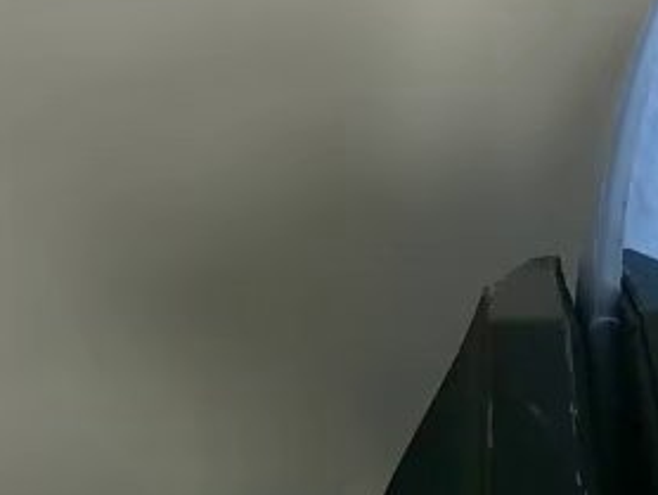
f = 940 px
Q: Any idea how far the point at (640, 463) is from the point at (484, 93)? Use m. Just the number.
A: 0.093
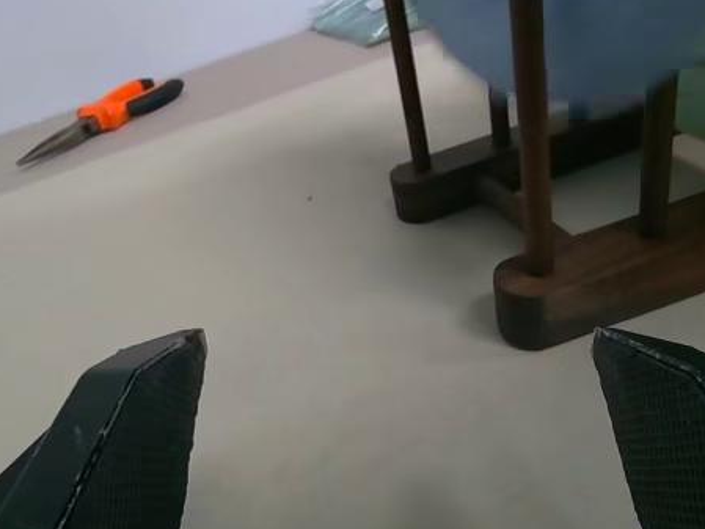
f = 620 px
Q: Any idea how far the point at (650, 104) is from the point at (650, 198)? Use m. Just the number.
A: 0.029
